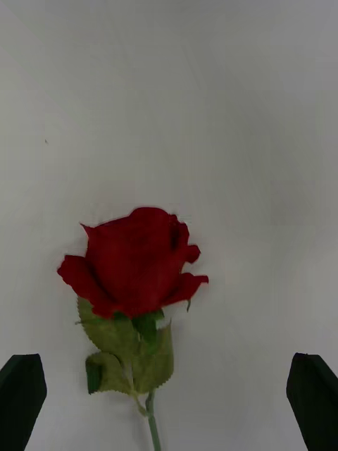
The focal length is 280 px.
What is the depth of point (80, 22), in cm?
20.6
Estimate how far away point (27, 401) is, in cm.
8.9
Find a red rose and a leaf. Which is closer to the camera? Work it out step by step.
Red rose: at (142, 261), depth ≈ 15.6 cm
Leaf: at (103, 371), depth ≈ 19.6 cm
Depths: 15.6 < 19.6
Closer to the camera: red rose
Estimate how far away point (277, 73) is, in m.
0.258
